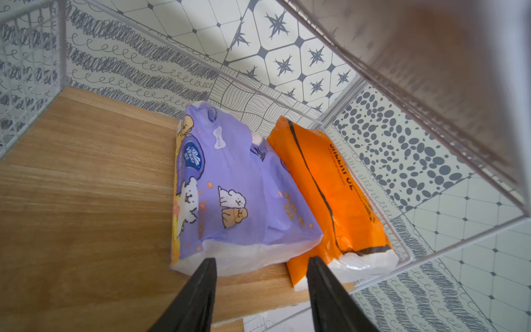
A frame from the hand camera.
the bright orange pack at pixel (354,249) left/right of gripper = Right.
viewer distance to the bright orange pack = 13.7 centimeters.
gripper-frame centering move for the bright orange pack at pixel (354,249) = Right by 6.9 centimeters; down by 2.8 centimeters.
